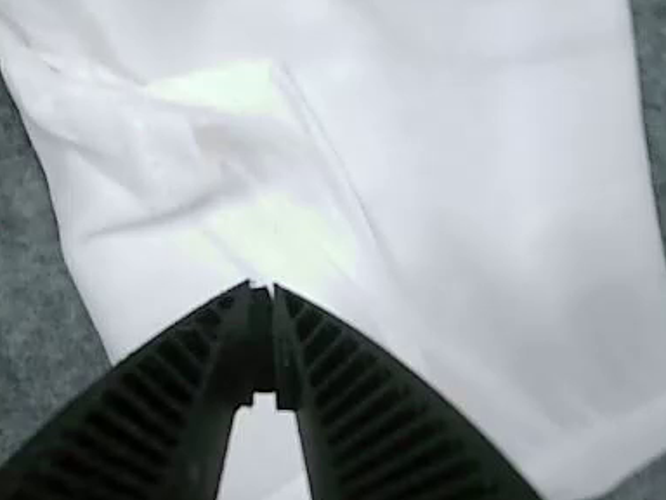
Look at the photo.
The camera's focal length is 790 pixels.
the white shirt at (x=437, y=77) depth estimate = 7.3 inches
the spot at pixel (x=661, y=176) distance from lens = 8.1 inches
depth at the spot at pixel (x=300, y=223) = 7.8 inches
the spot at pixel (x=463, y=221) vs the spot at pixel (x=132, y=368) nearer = the spot at pixel (x=132, y=368)
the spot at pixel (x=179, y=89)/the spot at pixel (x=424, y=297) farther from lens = the spot at pixel (x=424, y=297)
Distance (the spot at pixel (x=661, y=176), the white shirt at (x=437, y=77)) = 2.6 inches
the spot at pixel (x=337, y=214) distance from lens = 7.8 inches
